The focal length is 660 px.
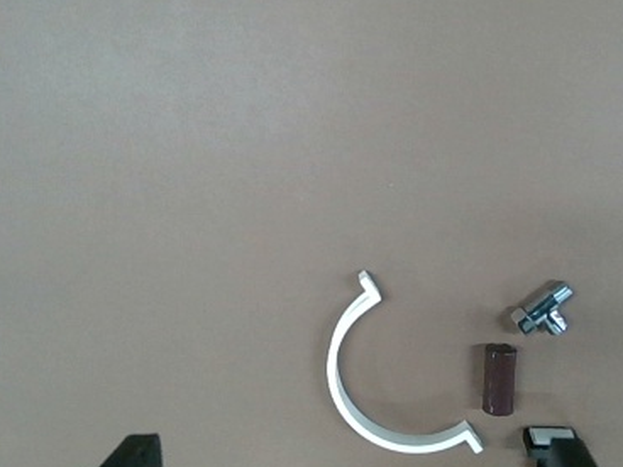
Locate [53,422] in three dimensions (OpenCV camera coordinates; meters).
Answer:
(-0.243, 0.180, 0.661)

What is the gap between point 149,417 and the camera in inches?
25.56

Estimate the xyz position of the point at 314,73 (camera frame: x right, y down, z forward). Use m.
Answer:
(0.003, -0.142, 0.586)

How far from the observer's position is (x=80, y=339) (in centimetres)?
64.6

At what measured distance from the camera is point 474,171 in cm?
58.1

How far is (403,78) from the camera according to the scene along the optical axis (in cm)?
57.7

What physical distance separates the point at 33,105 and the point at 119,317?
0.206 meters

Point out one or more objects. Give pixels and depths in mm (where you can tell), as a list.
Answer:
- brown block (496, 381): 582 mm
- white half ring (352, 415)
- metal fitting (542, 308): 572 mm

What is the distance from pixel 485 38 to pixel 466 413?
1.145 ft

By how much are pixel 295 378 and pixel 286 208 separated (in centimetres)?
16.1

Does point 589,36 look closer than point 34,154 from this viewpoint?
Yes

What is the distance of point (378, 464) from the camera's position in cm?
63.1

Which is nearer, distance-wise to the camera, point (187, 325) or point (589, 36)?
point (589, 36)

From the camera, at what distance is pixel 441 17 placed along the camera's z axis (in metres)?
0.566

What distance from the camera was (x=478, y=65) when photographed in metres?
0.568

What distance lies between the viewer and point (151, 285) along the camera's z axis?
0.630 metres

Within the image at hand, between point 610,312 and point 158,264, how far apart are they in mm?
423
